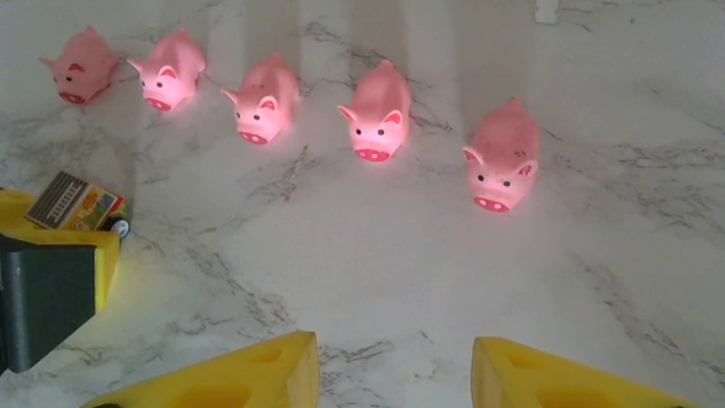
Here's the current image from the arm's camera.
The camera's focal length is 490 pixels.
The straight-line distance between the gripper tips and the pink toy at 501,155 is 0.132 meters.
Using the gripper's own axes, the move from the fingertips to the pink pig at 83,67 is 0.199 meters left, 0.006 meters up and 0.232 meters forward.
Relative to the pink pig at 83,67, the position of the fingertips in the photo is lower.
